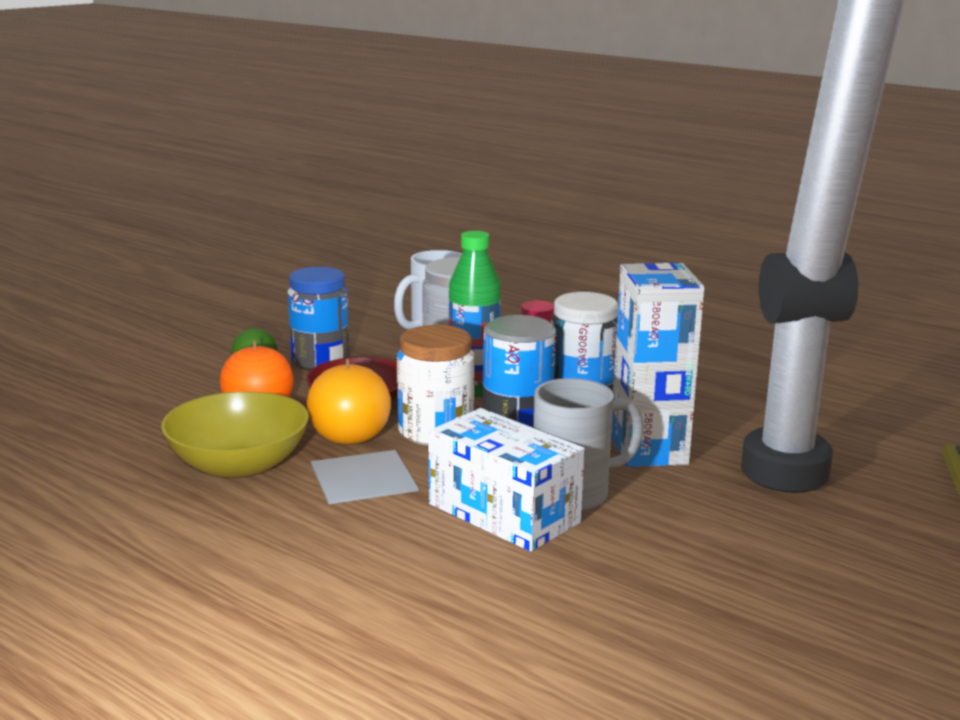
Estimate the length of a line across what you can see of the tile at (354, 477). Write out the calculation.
True span ≈ 8.6 cm
Endpoints: (319, 482), (407, 470)
Span in pixels = sqrt((407 - 319)^2 + (482 - 470)^2) = 89 px
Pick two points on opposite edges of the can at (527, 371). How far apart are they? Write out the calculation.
True span ≈ 7.2 cm
Endpoints: (483, 370), (553, 372)
Span in pixels = sqrt((553 - 483)^2 + (372 - 370)^2) = 70 px
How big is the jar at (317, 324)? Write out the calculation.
True span ≈ 11.2 cm
Endpoints: (316, 267), (319, 363)
Span in pixels = sqrt((319 - 316)^2 + (363 - 267)^2) = 96 px
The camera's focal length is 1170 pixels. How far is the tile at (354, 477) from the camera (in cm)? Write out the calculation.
Distance = focal length * true span / span in pixels = 1170 * 8.6 / 89 = 113.1 cm
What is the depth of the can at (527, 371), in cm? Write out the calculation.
Distance = focal length * true span / span in pixels = 1170 * 7.2 / 70 = 120.3 cm
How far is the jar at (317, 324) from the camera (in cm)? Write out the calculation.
Distance = focal length * true span / span in pixels = 1170 * 11.2 / 96 = 136.5 cm
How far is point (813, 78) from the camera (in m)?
3.668
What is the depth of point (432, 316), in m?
1.341
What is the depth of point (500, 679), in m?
0.834
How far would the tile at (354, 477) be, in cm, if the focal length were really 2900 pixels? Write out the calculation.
Distance = focal length * true span / span in pixels = 2900 * 8.6 / 89 = 280.2 cm
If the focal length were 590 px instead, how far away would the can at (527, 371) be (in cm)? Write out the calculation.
Distance = focal length * true span / span in pixels = 590 * 7.2 / 70 = 60.7 cm
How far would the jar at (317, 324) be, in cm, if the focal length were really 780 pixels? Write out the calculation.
Distance = focal length * true span / span in pixels = 780 * 11.2 / 96 = 91.0 cm
